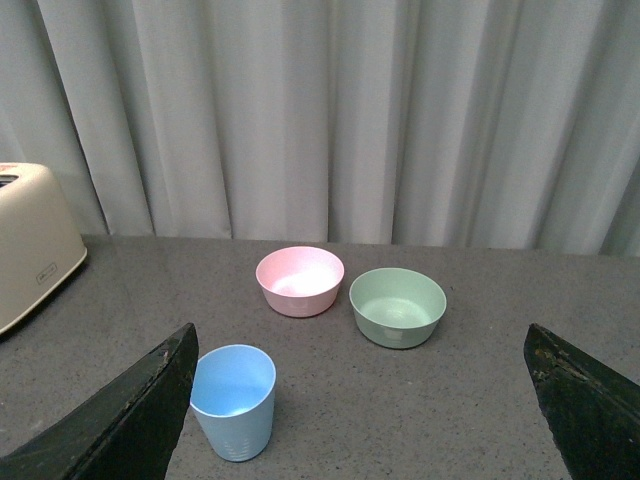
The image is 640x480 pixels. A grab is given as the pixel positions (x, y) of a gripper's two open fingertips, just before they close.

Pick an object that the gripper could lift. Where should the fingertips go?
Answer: [[180, 430], [272, 443]]

